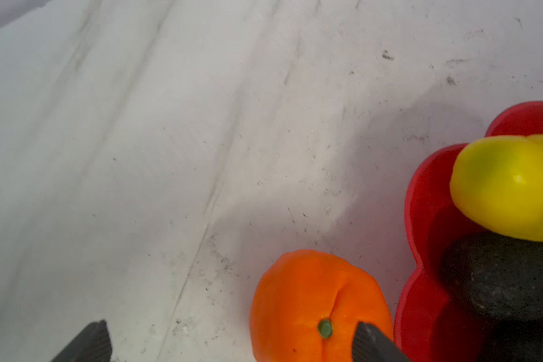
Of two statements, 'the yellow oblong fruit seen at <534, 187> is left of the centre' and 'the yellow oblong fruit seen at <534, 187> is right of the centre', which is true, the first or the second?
the second
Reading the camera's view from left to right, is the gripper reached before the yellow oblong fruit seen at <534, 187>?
yes
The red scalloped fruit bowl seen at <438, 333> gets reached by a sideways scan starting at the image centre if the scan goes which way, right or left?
right
